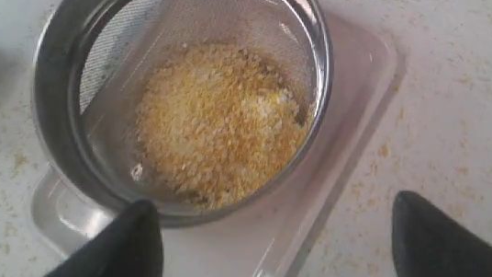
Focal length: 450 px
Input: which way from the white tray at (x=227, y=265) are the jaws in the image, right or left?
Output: right
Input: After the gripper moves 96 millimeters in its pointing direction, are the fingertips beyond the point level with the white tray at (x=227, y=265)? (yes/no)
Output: no
